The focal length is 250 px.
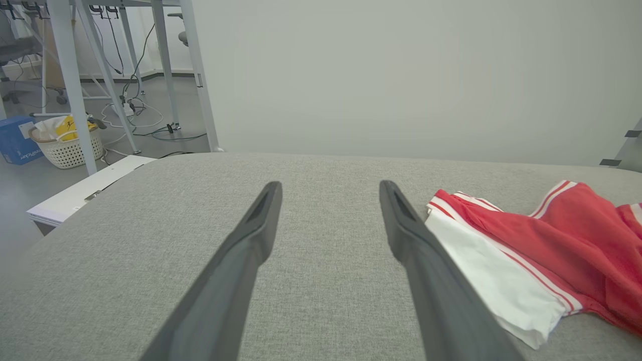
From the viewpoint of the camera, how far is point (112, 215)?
12.18 inches

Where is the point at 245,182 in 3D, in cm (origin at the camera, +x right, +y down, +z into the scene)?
(-11.1, 1.5, 36.6)

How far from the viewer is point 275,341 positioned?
0.186 m

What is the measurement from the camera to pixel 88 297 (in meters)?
0.210

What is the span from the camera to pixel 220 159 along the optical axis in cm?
44.2

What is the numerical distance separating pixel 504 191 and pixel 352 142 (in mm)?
399

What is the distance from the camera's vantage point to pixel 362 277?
232 mm

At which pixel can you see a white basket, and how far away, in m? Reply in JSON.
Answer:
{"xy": [67, 151], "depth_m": 1.038}

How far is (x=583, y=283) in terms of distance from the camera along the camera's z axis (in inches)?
8.27

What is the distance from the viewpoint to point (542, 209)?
0.290 metres

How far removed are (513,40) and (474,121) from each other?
0.195 meters

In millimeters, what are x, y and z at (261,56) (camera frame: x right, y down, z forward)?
(-143, -284, 596)

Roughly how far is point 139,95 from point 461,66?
2.528 metres

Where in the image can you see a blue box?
(15,143)

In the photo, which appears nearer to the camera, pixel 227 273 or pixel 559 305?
pixel 227 273

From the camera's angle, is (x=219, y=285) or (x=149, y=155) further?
(x=149, y=155)

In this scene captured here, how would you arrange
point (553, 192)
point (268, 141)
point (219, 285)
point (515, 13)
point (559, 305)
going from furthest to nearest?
point (268, 141) → point (515, 13) → point (553, 192) → point (559, 305) → point (219, 285)

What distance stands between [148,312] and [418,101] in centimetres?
65.1

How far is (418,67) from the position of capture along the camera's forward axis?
0.577 metres
